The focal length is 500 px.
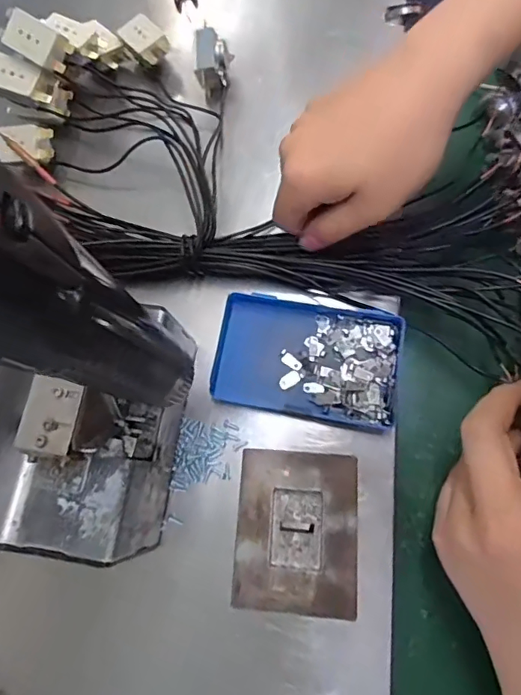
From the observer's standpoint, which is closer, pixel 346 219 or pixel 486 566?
pixel 486 566

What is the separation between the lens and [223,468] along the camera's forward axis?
31.8 centimetres

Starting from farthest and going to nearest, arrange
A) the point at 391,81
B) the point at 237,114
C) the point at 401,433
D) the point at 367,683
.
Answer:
1. the point at 237,114
2. the point at 401,433
3. the point at 367,683
4. the point at 391,81

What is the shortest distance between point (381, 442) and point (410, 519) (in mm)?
56

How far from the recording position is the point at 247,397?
324 millimetres

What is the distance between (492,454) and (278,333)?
0.144 metres

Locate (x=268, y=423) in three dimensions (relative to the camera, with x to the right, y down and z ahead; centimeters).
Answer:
(0.5, 4.6, 32.2)

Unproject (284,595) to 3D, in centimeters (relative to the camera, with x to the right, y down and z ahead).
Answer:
(1.2, 12.6, 27.7)

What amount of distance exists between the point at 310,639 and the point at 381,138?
10.84 inches

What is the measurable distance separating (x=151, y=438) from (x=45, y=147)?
24.6 centimetres

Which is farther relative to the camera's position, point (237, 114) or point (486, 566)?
point (237, 114)

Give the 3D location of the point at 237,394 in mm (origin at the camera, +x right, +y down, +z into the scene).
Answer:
(-14, 28, 323)

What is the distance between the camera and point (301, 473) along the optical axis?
0.287 meters

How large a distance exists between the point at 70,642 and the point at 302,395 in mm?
195

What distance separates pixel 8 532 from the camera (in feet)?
0.804

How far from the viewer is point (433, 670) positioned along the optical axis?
0.990 feet

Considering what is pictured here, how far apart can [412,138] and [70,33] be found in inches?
11.11

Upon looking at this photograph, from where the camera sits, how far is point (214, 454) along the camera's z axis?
320mm

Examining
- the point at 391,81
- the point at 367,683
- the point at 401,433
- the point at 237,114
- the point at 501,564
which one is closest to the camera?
the point at 501,564

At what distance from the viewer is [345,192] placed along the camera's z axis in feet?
0.887

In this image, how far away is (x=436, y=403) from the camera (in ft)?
1.104

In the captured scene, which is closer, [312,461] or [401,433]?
[312,461]

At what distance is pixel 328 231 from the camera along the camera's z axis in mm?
297
